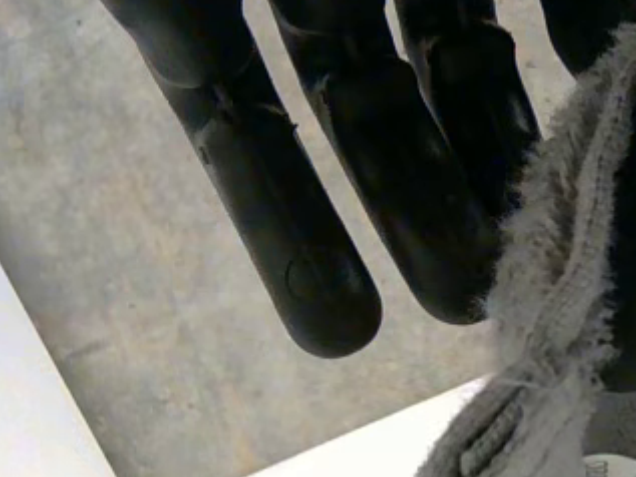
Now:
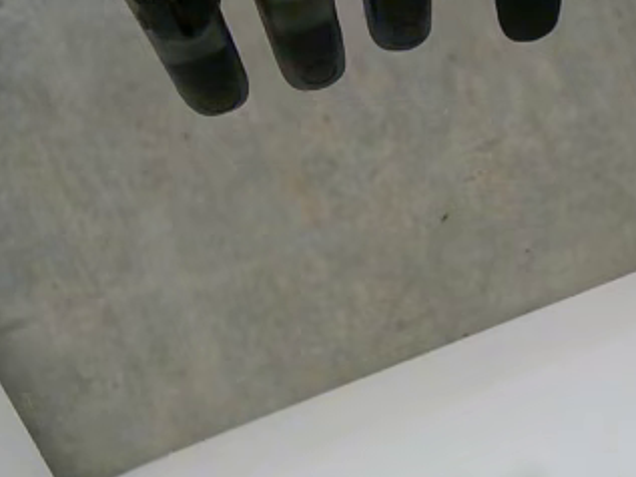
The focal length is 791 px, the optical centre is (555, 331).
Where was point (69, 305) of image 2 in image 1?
[144, 325]
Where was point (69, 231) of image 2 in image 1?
[145, 249]
